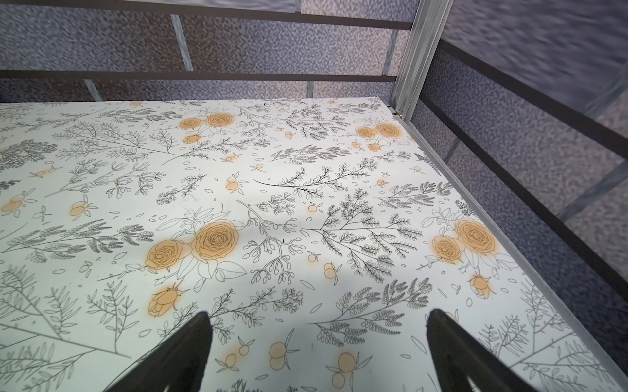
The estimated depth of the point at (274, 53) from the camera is 0.39 meters.
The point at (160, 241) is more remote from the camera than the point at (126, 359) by 0.05 meters.
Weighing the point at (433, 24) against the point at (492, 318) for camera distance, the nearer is the point at (492, 318).
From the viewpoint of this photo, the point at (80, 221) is 0.20 meters away.
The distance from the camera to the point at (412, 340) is 0.16 meters.
